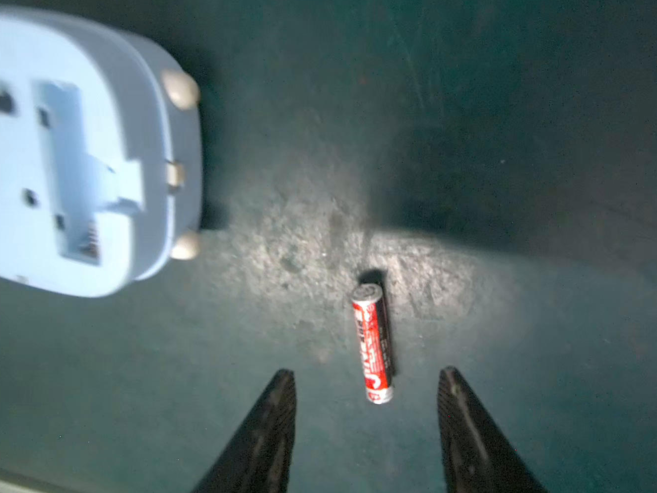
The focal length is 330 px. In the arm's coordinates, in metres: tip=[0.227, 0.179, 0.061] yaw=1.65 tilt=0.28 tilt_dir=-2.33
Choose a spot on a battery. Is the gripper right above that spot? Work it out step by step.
Battery: at (371, 343)
Spot straight below the gripper: (379, 303)
Offset right in the picture ≈ -0.003 m
Offset up in the picture ≈ -0.017 m
Picture right, in the arm's axes = (cos(yaw), sin(yaw)) = (cos(1.65), sin(1.65)) = (-0.079, 0.997)
Picture up, in the arm's axes = (-sin(yaw), cos(yaw)) = (-0.997, -0.079)
Move = offset right × picture right + offset up × picture up = -0.003 × (-0.079, 0.997) + (-0.017) × (-0.997, -0.079) = (0.017, -0.002) m
New position = tip + move = (0.227, 0.179) + (0.017, -0.002) = (0.244, 0.177) m
Length of the move = √(0.017² + (-0.002)²) = 0.017 m
Lined up (within 0.02 m)? 0.017 < 0.02, so yes
